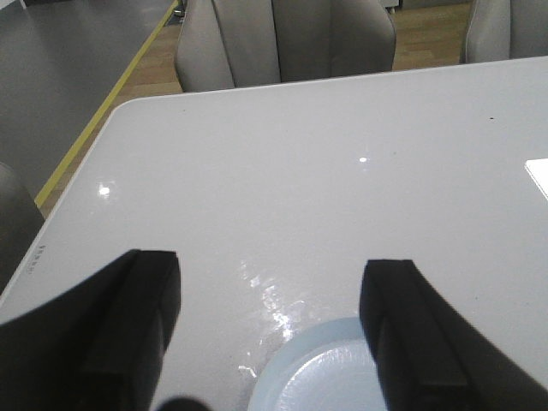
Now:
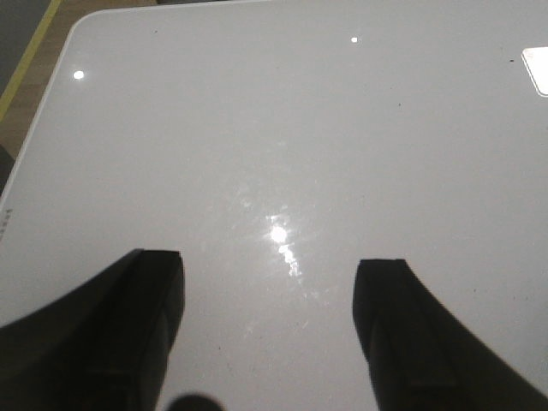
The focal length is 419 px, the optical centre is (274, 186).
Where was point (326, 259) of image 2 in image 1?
[331, 275]
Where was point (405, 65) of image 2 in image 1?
[398, 125]
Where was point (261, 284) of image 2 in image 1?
[269, 299]
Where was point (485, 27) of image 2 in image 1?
[467, 96]
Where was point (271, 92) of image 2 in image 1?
[280, 148]
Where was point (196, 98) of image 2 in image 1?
[215, 155]
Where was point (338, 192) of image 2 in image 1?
[341, 221]
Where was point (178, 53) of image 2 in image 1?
[201, 124]
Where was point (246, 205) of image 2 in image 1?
[256, 234]
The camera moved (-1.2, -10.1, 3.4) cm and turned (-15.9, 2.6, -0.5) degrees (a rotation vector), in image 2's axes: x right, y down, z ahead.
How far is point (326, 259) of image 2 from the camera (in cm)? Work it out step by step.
In image 1: (331, 275)
Lens distortion: small
Corrected for the turn = (331, 275) rotated by (15.9, -2.6, 0.5) degrees = (310, 158)
Shift in y = 158 - 259 = -101 px
Pixels from centre = 158 - 186 = -28 px
Depth = (focal length · move down - pixels from centre · move ahead) / shift = (419 · (-10.1) - (-28) · 3.4) / (-101) = (-4231.9 - (-95.2)) / (-101) = -4136.7 / (-101) = 41.0 cm
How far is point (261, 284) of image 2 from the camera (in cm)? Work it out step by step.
In image 1: (269, 299)
Lens distortion: small
Corrected for the turn = (269, 299) rotated by (15.9, -2.6, 0.5) degrees = (250, 180)
Shift in y = 180 - 284 = -104 px
Pixels from centre = 180 - 186 = -6 px
Depth = (focal length · move down - pixels from centre · move ahead) / shift = (419 · (-10.1) - (-6) · 3.4) / (-104) = (-4231.9 - (-20.4)) / (-104) = -4211.5 / (-104) = 40.5 cm
